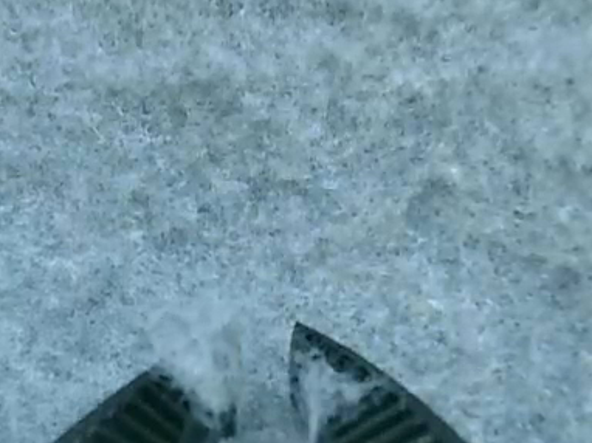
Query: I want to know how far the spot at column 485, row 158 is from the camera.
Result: 13.5 cm
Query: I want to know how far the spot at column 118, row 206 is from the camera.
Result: 13.6 cm
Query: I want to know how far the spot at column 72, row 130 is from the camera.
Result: 13.7 cm
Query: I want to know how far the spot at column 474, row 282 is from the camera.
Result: 13.3 cm
